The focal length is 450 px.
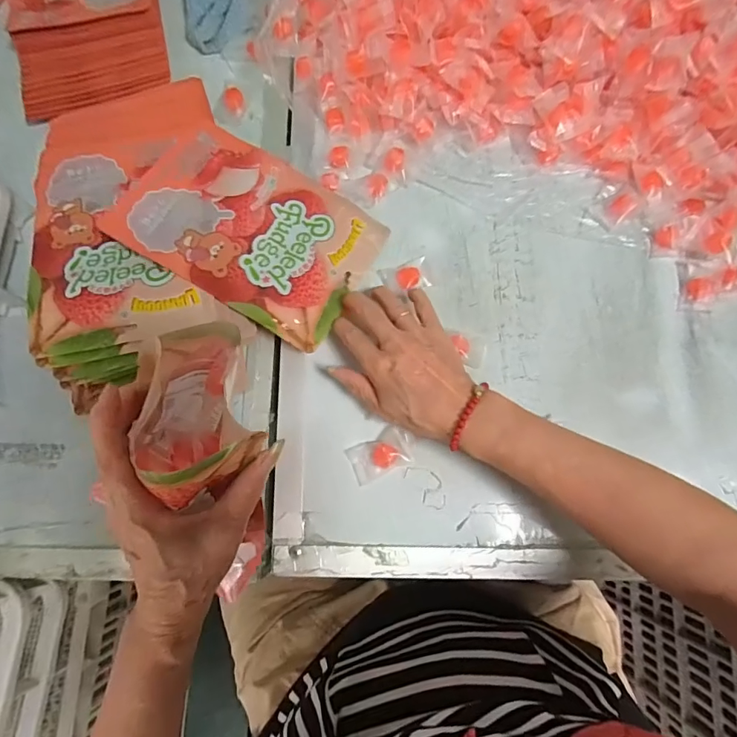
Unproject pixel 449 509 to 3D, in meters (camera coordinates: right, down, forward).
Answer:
(0.070, 0.122, 0.390)

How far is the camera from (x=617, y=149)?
0.448m

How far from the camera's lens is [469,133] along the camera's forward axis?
459mm

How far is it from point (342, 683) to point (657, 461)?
0.327 m

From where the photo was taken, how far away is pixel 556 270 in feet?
1.439

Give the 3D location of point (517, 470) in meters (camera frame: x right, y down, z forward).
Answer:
(0.107, 0.073, 0.323)

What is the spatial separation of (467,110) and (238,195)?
0.241 meters

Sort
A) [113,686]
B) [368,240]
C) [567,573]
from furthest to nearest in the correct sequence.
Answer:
[368,240]
[567,573]
[113,686]

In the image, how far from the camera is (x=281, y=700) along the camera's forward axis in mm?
434

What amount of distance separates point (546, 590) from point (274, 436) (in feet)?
1.015

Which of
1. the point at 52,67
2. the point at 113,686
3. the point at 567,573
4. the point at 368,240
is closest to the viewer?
the point at 113,686

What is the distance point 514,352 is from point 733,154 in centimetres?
28.8

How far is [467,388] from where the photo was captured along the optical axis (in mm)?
350

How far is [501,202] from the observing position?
17.94 inches

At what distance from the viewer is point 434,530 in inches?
15.14

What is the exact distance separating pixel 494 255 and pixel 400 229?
97 millimetres

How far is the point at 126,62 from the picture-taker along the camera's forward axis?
504 mm

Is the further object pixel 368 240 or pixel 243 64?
pixel 243 64

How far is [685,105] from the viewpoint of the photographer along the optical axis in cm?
41.2

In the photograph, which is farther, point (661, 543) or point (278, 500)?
point (278, 500)

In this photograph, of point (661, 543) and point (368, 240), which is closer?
point (661, 543)

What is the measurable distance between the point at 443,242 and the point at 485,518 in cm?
26.2

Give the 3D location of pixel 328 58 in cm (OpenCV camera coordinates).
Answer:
(-3.9, -30.8, 44.7)
